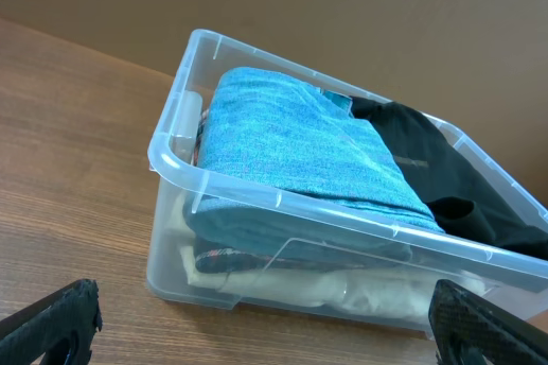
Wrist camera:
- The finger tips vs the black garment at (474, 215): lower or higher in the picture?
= lower
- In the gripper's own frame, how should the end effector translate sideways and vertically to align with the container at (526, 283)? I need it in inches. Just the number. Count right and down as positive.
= [8.0, 4.8]
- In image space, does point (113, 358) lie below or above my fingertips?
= below
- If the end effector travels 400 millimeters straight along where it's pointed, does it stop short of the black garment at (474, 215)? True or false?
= false
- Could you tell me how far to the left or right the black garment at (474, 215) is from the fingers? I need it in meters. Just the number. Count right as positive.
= 0.159
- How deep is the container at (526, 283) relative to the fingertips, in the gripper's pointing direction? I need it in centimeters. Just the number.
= 13.3
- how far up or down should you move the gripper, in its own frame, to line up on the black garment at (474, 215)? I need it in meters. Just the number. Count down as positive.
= 0.071
